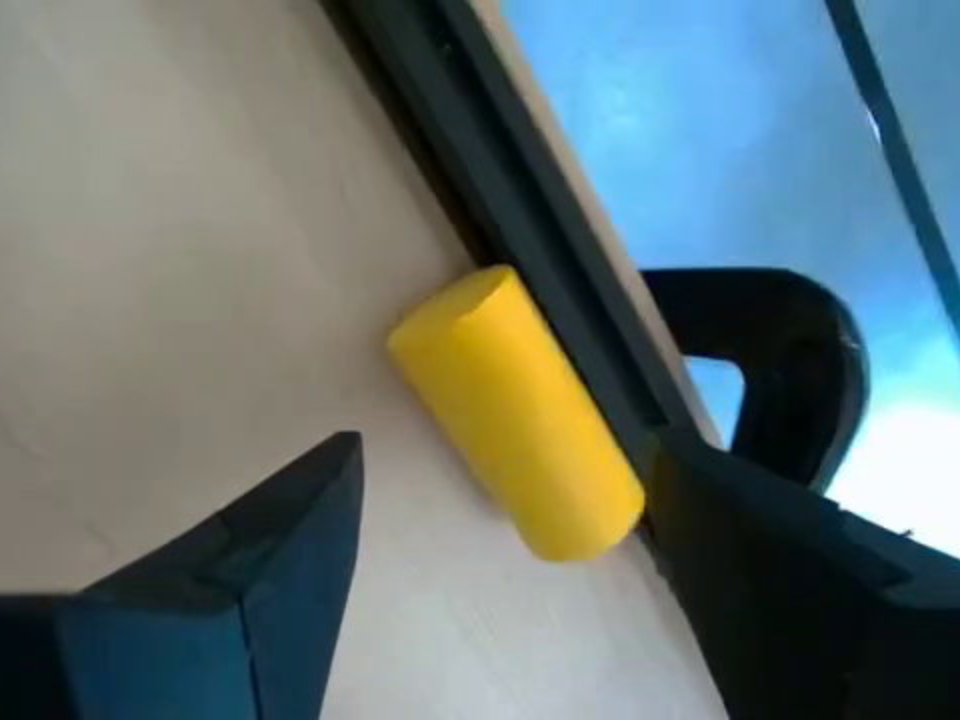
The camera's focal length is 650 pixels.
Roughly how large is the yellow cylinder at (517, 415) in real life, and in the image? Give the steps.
Real size ≈ 7.0 cm
Endpoints: (440, 292), (602, 551)
Apparent size = sqrt((602 - 440)^2 + (551 - 292)^2) = 305 px
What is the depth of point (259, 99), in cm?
13.6
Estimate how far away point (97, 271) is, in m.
0.129
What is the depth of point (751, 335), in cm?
16.3
